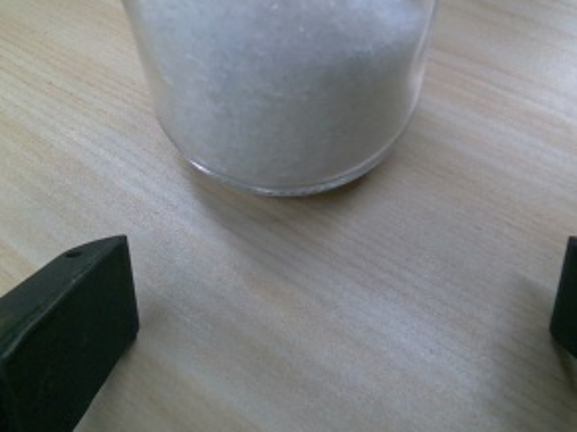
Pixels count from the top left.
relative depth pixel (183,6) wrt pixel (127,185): -6.1 centimeters
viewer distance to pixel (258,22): 8.6 centimeters
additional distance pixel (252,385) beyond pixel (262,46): 2.7 centimeters
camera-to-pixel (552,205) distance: 13.6 centimeters
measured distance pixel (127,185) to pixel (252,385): 7.9 centimeters
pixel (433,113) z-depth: 15.6 centimeters
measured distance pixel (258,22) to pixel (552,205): 11.0 centimeters
